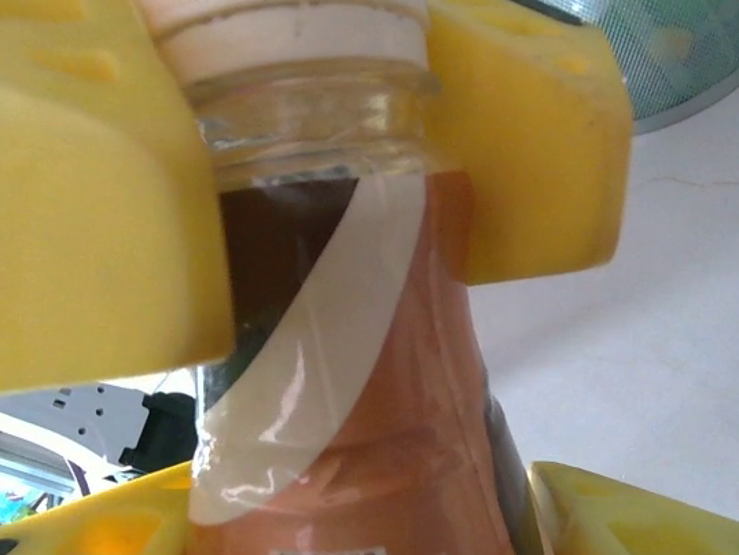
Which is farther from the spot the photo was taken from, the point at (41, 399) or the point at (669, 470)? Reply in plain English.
From the camera's viewpoint, the farther of the point at (41, 399) and the point at (669, 470) is the point at (41, 399).
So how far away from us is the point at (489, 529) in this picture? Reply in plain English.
From the look of it, the point at (489, 529) is 2.4 inches from the camera.
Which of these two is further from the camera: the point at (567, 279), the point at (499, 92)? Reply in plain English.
Between the point at (567, 279) and the point at (499, 92), the one lying at greater depth is the point at (567, 279).
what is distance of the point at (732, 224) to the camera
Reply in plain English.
The depth of the point at (732, 224) is 14.9 inches.
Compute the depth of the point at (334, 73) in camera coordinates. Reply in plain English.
The distance from the camera to the point at (334, 73) is 2.4 inches.
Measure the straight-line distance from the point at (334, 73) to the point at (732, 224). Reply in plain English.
The point at (334, 73) and the point at (732, 224) sit about 16.3 inches from each other.
